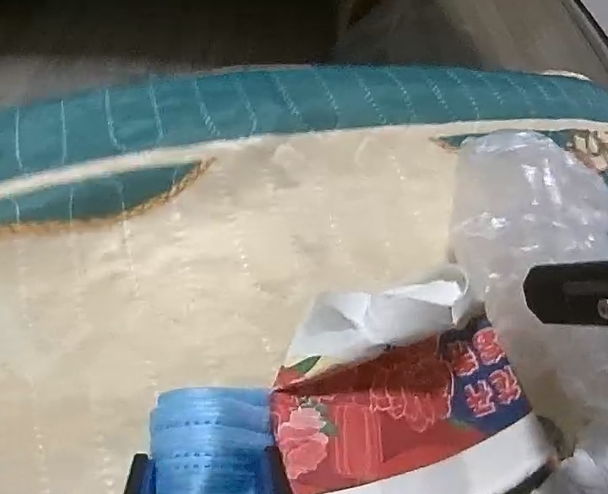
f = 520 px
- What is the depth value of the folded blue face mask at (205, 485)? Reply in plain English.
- In camera coordinates, the folded blue face mask at (205, 485) has a depth of 101 millimetres.
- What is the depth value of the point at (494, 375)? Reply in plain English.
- In camera coordinates, the point at (494, 375) has a depth of 159 millimetres.
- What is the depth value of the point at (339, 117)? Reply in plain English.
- In camera coordinates, the point at (339, 117) has a depth of 221 millimetres.
